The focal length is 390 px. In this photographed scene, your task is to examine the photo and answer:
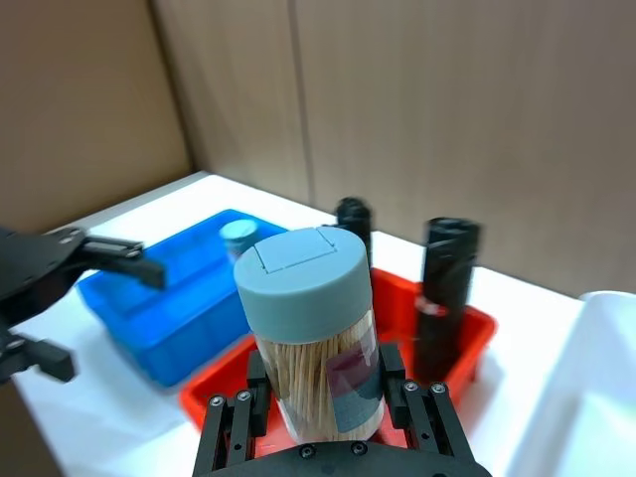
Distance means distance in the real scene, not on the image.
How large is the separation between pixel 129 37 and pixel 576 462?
0.94 meters

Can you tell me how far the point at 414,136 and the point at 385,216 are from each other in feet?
0.47

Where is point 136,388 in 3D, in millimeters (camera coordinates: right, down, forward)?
(-192, 159, 416)

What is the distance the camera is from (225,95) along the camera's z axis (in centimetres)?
76.2

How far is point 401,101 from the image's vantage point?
20.17 inches

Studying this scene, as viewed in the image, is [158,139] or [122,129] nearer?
[122,129]

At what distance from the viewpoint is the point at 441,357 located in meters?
0.36

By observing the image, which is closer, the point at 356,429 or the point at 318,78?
the point at 356,429

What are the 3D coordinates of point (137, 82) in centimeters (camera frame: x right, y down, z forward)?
(-37.0, -32.4, 80.4)

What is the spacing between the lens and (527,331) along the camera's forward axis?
17.19 inches

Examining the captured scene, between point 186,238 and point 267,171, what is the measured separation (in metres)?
0.27

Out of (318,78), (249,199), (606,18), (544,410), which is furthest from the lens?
(249,199)

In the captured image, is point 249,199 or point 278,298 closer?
point 278,298

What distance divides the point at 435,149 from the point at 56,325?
1.810 feet

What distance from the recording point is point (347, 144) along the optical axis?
1.993 feet

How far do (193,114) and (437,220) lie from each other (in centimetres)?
70.2

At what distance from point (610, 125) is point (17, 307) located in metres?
0.50

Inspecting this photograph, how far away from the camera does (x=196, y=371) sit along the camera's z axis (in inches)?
16.84

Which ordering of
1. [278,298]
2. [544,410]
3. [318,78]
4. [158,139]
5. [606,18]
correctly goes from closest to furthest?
[278,298] → [544,410] → [606,18] → [318,78] → [158,139]

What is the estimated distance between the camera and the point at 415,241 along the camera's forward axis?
604mm

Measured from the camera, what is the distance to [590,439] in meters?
0.33

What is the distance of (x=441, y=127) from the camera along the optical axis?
49.0cm

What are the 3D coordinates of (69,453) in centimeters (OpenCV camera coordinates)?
(-22.9, 19.9, 35.9)
